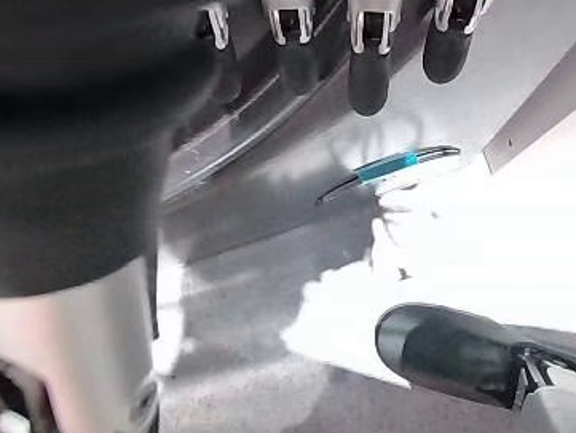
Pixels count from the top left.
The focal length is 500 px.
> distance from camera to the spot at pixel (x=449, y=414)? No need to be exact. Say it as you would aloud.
Twenty inches.
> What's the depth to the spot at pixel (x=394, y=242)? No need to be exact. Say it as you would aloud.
Twenty-one inches.
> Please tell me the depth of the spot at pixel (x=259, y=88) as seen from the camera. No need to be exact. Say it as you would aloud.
Eight inches.
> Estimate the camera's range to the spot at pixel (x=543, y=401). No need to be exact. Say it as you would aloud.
Eleven inches.
